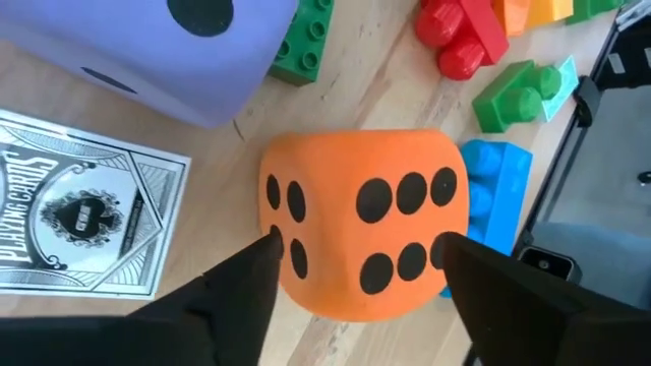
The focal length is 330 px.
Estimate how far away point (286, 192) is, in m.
0.148
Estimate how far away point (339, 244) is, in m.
0.123
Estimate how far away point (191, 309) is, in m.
0.060
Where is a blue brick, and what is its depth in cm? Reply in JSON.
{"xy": [498, 162], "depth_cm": 23.8}
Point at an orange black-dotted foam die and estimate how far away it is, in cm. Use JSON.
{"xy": [362, 189], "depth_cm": 12.2}
